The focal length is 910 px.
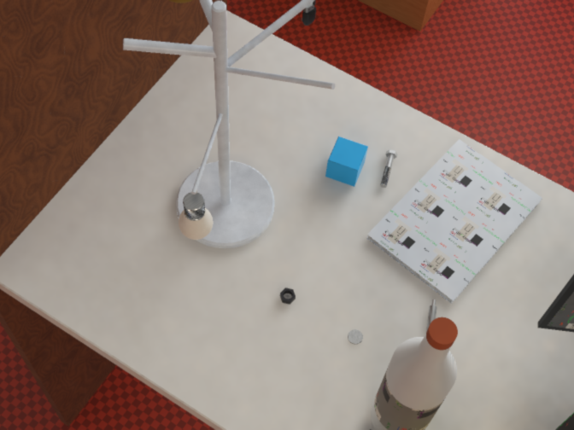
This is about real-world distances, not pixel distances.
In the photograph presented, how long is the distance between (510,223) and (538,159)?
101.9 cm

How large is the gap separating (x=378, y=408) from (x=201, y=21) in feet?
2.298

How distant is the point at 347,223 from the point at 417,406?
1.204 ft

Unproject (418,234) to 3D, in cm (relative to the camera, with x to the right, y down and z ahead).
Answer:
(19.2, 2.8, 131.7)

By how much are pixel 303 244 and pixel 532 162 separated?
3.780 ft

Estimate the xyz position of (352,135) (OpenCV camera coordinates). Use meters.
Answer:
(0.102, -0.124, 1.410)

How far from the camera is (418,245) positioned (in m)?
1.308

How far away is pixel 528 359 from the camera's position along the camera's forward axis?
1.243 m

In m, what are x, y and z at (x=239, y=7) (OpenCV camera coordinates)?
(-0.130, -0.572, 2.492)

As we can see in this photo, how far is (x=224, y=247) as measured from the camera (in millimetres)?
1300

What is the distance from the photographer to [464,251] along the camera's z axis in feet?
4.288

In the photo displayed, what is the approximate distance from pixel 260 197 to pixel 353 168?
0.143 meters

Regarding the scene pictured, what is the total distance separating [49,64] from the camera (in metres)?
1.144

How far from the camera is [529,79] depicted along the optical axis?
2.413 m

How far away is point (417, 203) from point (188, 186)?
33.9 cm

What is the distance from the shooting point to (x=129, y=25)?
1273mm

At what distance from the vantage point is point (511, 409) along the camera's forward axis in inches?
47.56

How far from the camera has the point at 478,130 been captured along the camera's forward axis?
232.6 cm
